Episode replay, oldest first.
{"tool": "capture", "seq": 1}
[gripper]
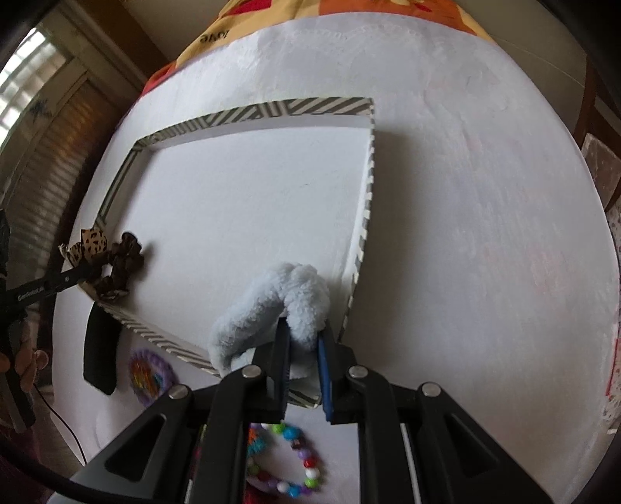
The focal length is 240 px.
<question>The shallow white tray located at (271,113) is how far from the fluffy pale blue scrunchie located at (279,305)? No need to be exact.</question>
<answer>177mm</answer>
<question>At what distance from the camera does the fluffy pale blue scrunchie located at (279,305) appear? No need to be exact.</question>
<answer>115mm</answer>
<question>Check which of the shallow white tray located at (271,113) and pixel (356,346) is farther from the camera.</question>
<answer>the shallow white tray located at (271,113)</answer>
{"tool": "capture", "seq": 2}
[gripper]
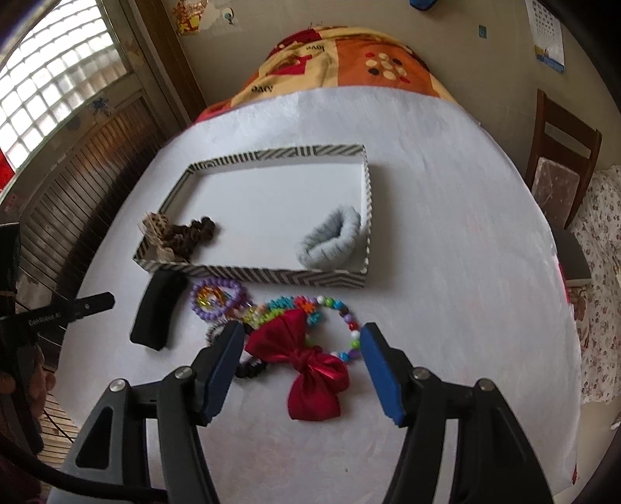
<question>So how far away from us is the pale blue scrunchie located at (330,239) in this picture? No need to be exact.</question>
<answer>245mm</answer>
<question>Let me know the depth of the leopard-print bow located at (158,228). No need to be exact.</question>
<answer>304mm</answer>
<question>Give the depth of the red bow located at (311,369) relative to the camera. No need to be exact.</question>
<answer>189mm</answer>
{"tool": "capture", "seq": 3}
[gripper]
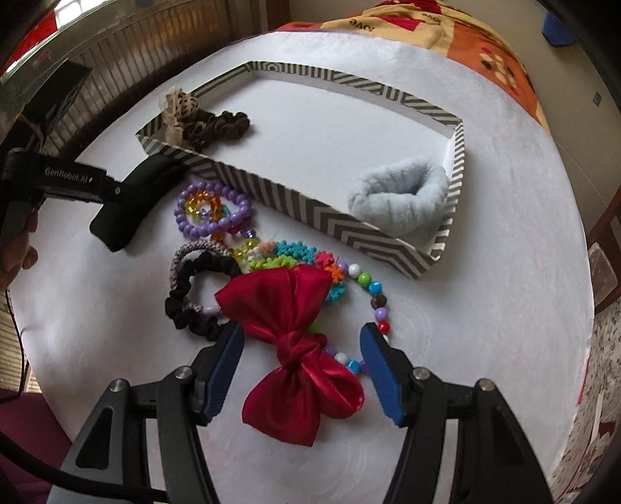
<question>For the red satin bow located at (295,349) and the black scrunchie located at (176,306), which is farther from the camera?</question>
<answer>the black scrunchie</answer>
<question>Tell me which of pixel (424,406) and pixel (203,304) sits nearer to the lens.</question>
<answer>pixel (424,406)</answer>
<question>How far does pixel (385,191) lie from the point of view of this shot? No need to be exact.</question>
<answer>145mm</answer>
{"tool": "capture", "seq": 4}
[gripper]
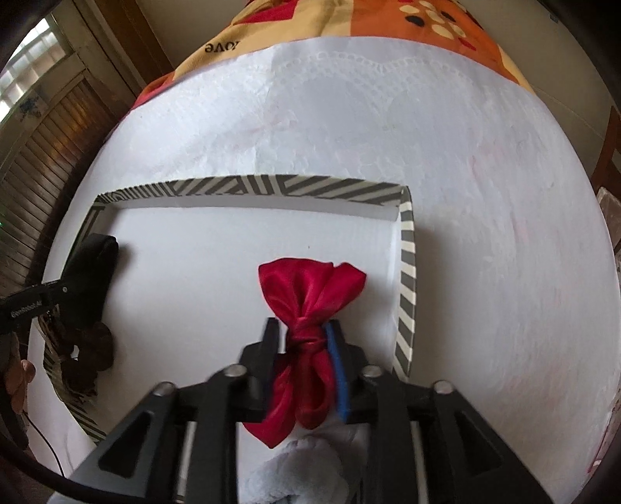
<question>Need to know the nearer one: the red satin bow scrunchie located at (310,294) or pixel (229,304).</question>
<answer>the red satin bow scrunchie located at (310,294)</answer>
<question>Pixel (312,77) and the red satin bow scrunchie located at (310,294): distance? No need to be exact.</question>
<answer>202mm</answer>
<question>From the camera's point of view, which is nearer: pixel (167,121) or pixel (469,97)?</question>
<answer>pixel (469,97)</answer>
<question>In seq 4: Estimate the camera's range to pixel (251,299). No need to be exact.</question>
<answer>149mm</answer>
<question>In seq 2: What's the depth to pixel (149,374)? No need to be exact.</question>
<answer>234mm</answer>
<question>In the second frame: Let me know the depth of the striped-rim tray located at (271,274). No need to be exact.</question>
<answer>243mm</answer>
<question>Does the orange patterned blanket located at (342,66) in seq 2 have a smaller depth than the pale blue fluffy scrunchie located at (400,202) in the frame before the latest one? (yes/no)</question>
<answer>no</answer>
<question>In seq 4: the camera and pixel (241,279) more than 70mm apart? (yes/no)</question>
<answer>yes</answer>
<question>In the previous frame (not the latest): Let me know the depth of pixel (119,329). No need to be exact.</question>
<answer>148mm</answer>
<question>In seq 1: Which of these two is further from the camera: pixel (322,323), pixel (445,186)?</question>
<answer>pixel (445,186)</answer>
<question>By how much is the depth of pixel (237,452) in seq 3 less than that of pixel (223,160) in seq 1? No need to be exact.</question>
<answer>102mm</answer>
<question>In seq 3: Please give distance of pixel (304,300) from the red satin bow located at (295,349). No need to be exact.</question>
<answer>26mm</answer>
